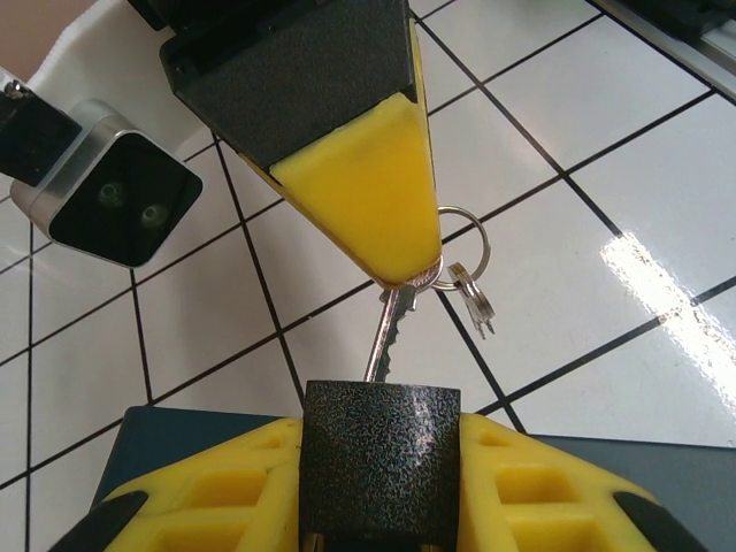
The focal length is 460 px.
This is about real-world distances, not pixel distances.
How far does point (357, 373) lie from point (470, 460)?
0.19 m

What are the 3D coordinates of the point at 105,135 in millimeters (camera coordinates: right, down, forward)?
(-75, -41, 129)

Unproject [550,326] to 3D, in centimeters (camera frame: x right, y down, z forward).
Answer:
(9.7, 2.5, 23.9)

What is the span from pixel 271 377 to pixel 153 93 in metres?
0.18

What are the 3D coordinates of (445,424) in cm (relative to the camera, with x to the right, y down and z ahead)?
(1.5, 2.7, 8.5)

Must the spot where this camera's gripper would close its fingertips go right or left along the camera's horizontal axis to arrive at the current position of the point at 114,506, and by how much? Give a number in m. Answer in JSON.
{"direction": "left", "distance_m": 0.035}

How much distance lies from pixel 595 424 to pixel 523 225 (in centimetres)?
11.5

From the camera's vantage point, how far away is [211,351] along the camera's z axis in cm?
30.1

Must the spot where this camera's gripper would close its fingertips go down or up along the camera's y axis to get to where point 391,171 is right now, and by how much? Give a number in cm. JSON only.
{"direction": "up", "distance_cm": 5.7}

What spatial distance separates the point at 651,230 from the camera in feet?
0.80

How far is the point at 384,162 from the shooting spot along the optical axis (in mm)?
97

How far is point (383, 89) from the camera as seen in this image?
95mm

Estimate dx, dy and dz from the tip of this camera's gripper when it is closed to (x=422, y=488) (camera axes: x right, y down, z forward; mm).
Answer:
(9, 3, -14)

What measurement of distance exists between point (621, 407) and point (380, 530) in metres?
0.18

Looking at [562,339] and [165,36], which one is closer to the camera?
[165,36]

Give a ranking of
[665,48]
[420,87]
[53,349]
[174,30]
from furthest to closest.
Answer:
[53,349] > [665,48] > [174,30] > [420,87]

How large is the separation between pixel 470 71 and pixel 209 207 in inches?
8.86

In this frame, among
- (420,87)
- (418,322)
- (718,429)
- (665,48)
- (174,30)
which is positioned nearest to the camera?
(420,87)

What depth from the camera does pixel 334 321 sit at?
281mm

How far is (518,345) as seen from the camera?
23.9 centimetres

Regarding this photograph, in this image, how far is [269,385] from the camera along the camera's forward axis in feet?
0.91

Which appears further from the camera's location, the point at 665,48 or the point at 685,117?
the point at 665,48

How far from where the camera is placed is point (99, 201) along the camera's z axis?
136mm

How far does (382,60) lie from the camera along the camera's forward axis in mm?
96

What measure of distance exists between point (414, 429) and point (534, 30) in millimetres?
344

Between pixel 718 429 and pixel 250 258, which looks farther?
pixel 250 258

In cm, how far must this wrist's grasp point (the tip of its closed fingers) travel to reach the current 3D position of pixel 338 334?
18.3
